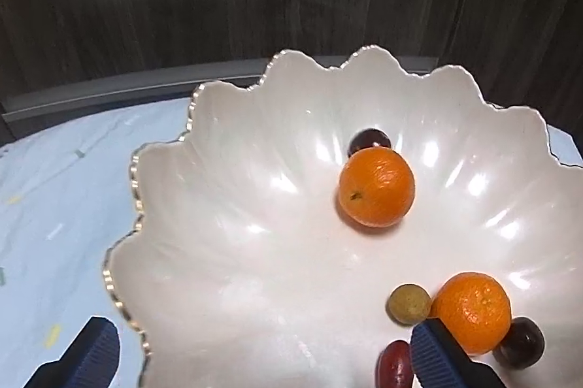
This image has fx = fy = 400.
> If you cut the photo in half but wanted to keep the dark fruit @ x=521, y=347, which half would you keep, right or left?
Right.
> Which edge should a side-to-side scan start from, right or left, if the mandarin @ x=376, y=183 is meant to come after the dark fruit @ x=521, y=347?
Right.
